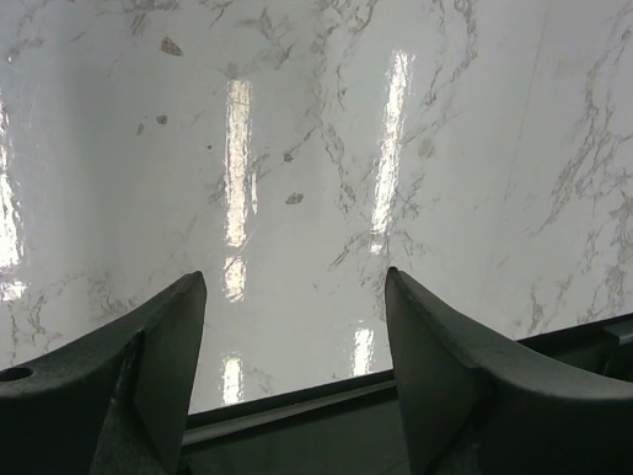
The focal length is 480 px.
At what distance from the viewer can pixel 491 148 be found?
0.329m

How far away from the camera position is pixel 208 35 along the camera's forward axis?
22.3cm

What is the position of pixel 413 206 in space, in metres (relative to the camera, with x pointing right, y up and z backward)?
(0.063, 0.021, -0.318)

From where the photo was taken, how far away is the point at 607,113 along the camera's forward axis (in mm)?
369

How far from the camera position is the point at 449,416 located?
0.288 feet

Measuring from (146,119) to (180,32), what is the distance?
43 millimetres

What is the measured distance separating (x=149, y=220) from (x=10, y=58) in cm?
9.4

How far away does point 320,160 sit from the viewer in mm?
275

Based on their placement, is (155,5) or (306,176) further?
(306,176)

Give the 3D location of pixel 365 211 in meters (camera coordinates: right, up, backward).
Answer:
(0.030, 0.017, -0.302)

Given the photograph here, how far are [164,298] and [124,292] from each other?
0.151m

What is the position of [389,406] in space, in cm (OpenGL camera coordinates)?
(5.6, -13.1, -38.0)

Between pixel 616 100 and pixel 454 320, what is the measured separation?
1.158 ft

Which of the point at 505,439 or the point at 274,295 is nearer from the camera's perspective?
the point at 505,439

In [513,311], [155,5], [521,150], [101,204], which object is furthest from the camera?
[513,311]

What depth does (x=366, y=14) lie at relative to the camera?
254 millimetres

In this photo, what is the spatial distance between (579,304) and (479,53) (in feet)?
0.887

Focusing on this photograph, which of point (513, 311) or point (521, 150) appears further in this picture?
point (513, 311)

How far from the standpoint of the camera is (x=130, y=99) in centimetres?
21.8

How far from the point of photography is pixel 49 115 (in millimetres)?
206

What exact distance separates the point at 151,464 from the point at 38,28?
18.4cm

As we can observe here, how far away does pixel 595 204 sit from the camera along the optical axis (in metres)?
0.404

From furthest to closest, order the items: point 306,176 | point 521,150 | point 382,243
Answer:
1. point 521,150
2. point 382,243
3. point 306,176
